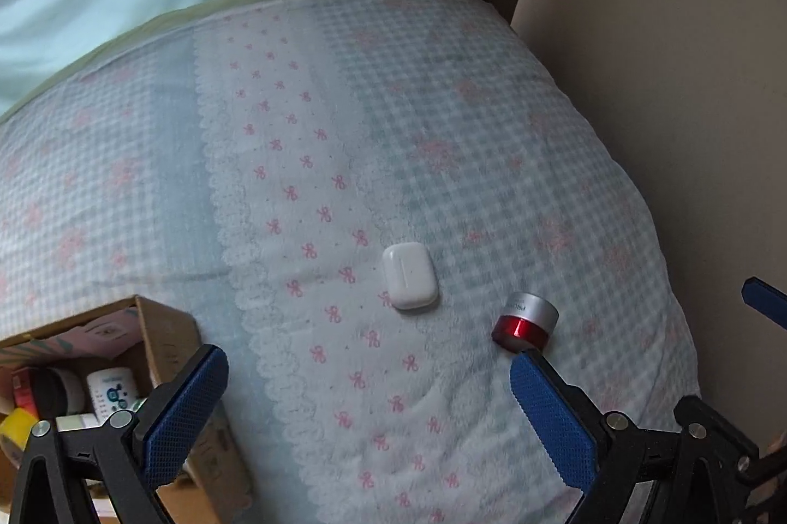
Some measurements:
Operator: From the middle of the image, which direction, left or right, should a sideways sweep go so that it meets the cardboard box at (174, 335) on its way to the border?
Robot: left
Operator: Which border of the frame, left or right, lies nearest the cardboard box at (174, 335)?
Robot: left
